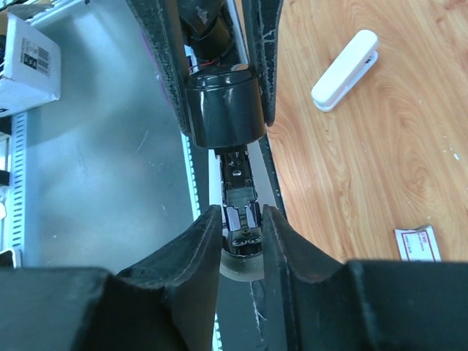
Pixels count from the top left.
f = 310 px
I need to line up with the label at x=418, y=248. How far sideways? right by 20.2 centimetres
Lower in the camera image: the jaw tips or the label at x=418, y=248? the label at x=418, y=248
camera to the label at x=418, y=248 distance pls 34.6 centimetres
